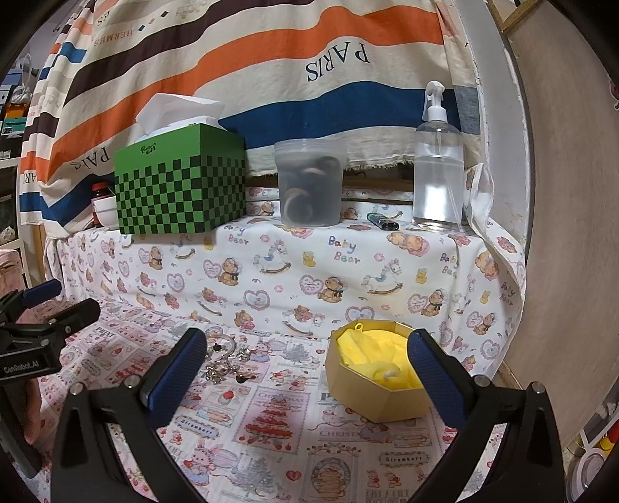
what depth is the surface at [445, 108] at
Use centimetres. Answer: 22.6 cm
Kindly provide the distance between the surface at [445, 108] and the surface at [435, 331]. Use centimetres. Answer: 29.6 cm
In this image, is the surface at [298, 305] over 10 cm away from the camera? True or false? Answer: True
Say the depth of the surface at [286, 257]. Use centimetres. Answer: 27.5 cm
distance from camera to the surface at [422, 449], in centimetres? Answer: 13.1 cm
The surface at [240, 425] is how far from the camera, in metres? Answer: 0.161 m
